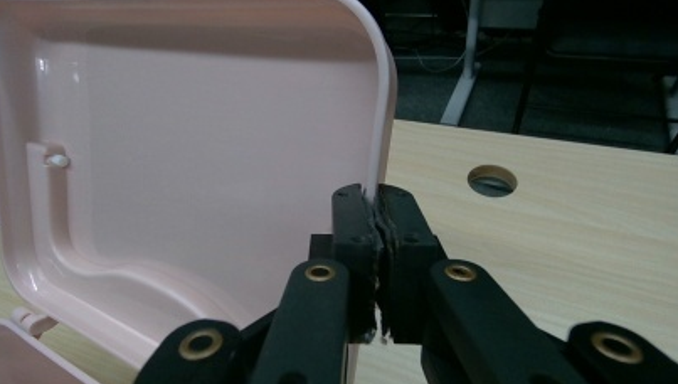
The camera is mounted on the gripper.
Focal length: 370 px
Input: So how far is the spot at (638, 251) from the spot at (86, 81)? In mm, please. No need to be exact.
Output: Roughly 428mm in a straight line.
Input: Report the depth value at the spot at (638, 251). In mm, please. No need to be exact.
Output: 308mm or so.
Input: I need to know: is the spot at (490, 120) over 2300mm from the camera? (Y/N)
Output: N
Input: Is distance camera to the spot at (428, 302) smaller than 180mm? (Y/N)
Output: Y
Input: Given 100mm, is the spot at (86, 81) nearer the camera than that? (Y/N)
Output: N
Input: What's farther from the viewpoint: the spot at (461, 122) or the spot at (498, 236)?
Output: Looks like the spot at (461, 122).
Input: Please tell me the depth of the spot at (74, 359) as seen from the camera. In mm, please. No need to be exact.
Output: It's about 314mm away.
